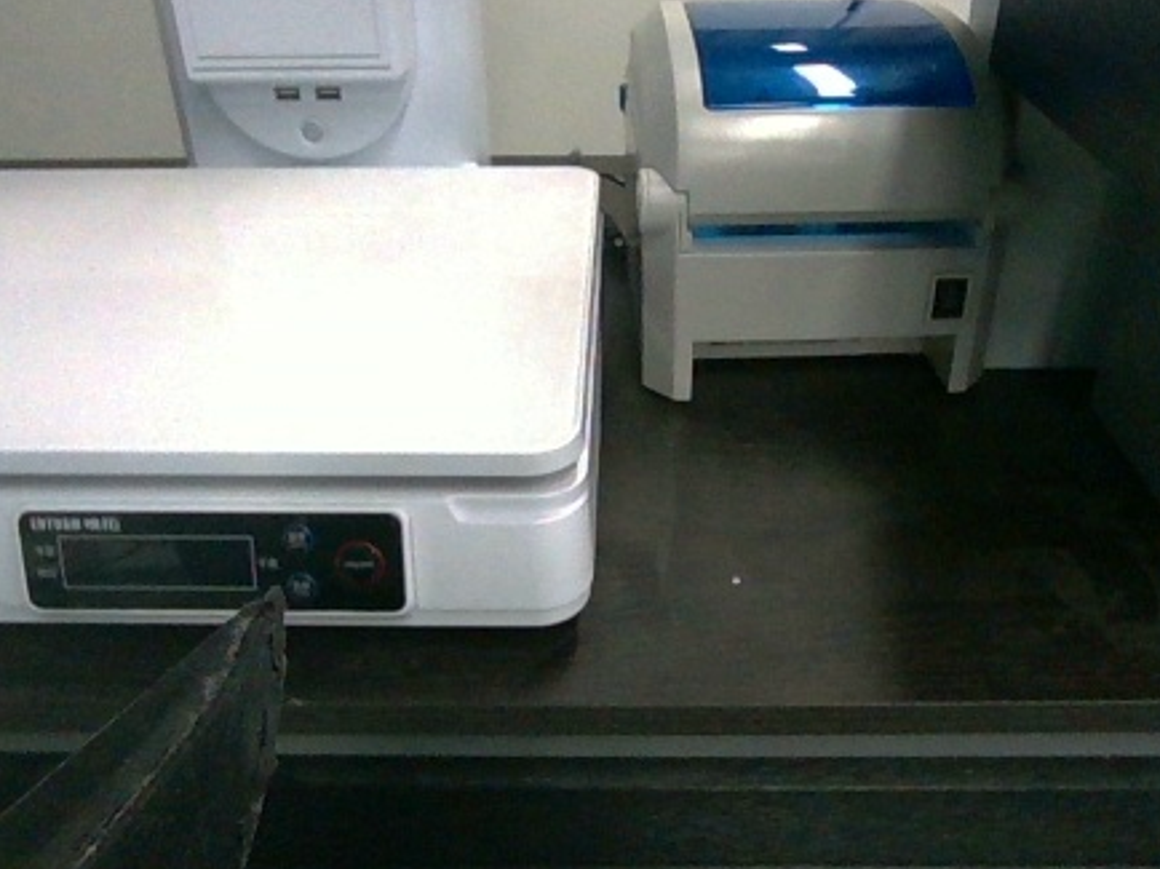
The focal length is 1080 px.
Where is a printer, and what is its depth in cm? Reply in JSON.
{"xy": [816, 143], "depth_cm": 48.5}
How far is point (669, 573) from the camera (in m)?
0.442
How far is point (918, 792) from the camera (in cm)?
40.0
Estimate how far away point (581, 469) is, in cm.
38.3
